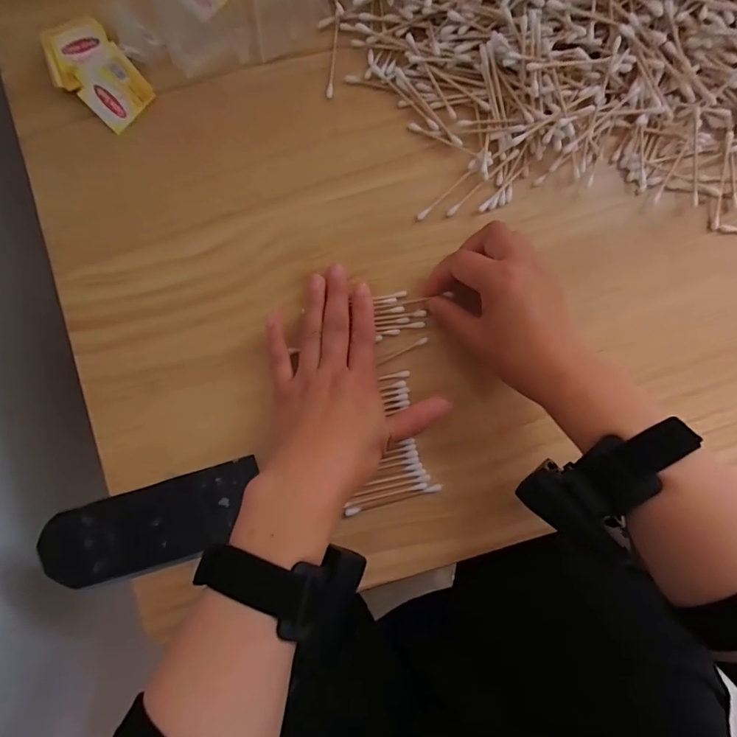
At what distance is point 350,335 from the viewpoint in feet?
1.075

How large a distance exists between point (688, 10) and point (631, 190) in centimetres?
12.7

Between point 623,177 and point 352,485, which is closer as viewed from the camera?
point 352,485

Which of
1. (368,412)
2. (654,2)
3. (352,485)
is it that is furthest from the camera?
(654,2)

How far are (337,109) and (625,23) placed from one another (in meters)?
0.215

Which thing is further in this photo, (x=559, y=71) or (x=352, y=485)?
(x=559, y=71)

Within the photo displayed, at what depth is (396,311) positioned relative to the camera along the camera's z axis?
34.3 cm

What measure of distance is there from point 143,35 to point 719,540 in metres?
0.489

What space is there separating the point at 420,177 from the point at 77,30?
0.287 meters

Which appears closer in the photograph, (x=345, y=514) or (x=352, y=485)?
(x=352, y=485)

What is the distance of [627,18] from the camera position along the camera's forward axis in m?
0.326

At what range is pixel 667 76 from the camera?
13.37 inches

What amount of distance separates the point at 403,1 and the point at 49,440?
51.7 cm

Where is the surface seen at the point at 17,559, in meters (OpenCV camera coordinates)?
(-0.316, 0.171, 0.412)

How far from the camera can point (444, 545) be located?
334mm

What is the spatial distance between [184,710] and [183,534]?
14.8 centimetres

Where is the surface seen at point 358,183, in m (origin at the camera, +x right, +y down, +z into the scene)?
(-0.008, -0.146, 0.362)

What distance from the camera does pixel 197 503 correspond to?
34.2 cm

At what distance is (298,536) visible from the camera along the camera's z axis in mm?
239

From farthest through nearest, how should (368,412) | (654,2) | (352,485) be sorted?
(654,2) → (368,412) → (352,485)

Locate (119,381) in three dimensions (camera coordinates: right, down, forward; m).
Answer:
(-0.187, 0.010, 0.344)

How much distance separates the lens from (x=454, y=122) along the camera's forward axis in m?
0.349

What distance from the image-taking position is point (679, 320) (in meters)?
0.341
